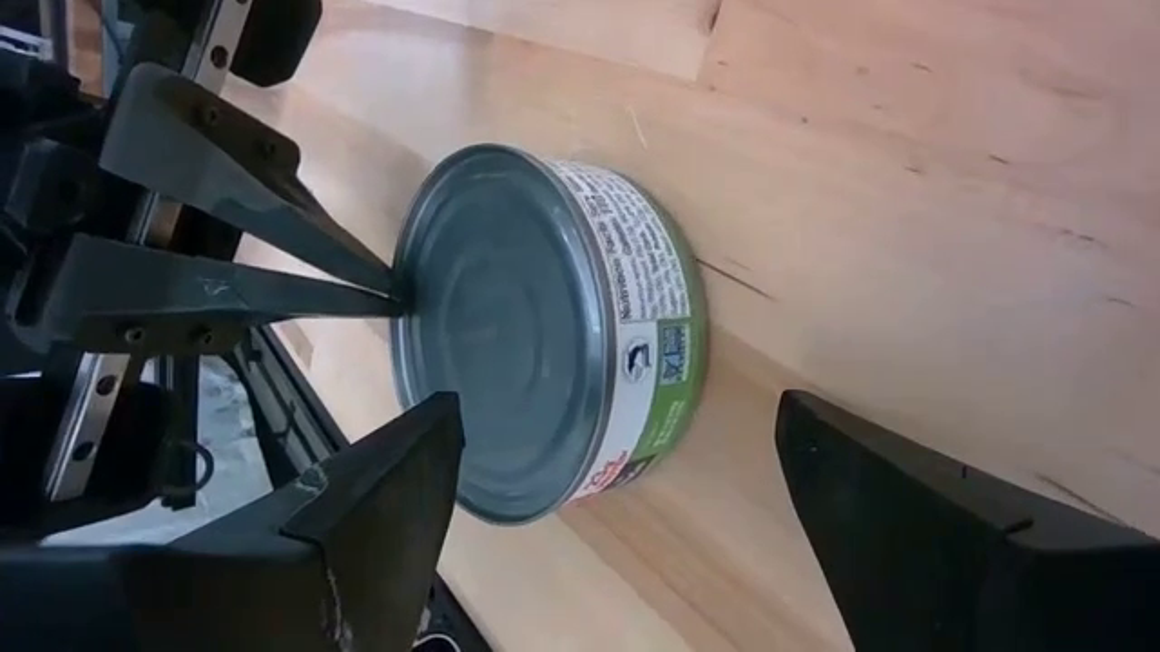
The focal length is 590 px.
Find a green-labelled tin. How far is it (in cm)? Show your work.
Location: (553, 328)
Endpoints: (549, 162), (549, 511)
Size in pixels = 511 - 162 = 349 px
Physical size ≈ 7.2 cm
Depth = focal length × physical size / size in pixels = 590 × 7.2 / 349 = 12.2 cm
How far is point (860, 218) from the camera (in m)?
0.107
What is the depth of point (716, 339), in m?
0.130
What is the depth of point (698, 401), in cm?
13.3
